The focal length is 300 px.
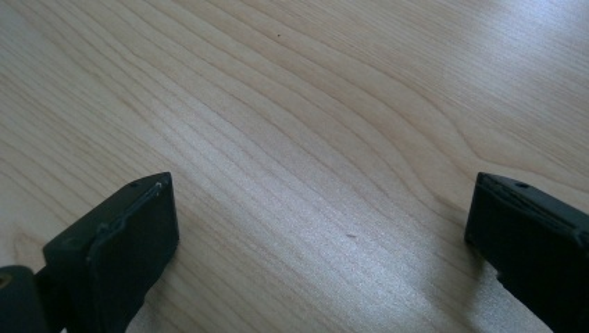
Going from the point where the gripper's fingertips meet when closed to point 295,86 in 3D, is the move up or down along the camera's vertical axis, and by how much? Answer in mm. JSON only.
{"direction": "up", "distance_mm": 42}

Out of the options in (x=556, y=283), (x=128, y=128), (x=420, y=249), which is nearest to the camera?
(x=556, y=283)

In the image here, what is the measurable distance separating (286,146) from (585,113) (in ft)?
0.389

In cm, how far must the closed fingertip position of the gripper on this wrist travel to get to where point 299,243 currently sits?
2.3

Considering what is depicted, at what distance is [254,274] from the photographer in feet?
0.306

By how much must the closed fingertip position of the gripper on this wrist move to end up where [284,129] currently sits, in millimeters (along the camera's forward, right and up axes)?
(4, -13, 23)

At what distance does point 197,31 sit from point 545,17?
0.165 m

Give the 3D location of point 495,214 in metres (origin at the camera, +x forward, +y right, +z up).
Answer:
(0.075, 0.050, -0.012)

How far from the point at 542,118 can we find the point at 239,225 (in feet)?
0.404

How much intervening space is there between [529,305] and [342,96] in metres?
0.088

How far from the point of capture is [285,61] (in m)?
0.131

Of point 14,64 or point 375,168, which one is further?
point 14,64

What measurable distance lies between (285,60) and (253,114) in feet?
0.103

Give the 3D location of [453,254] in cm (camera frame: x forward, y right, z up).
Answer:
(9.5, 5.1, -2.8)

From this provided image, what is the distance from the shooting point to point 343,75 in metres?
0.128

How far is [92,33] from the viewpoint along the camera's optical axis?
14.1 cm

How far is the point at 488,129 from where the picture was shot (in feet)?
0.378

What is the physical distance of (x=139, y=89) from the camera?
0.126 m

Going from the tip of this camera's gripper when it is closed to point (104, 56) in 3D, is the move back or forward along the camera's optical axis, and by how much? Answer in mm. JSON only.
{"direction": "forward", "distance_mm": 22}

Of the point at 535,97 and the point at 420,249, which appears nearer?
the point at 420,249

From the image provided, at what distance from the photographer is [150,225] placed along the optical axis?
0.072 meters

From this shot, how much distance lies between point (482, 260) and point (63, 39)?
0.195 m

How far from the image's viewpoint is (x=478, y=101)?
121 millimetres

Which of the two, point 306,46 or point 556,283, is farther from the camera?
point 306,46

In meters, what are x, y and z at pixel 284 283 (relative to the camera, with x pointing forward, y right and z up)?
(0.092, -0.003, -0.036)

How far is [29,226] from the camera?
3.94 inches

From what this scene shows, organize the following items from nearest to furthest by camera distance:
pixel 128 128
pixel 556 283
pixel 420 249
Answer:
pixel 556 283
pixel 420 249
pixel 128 128
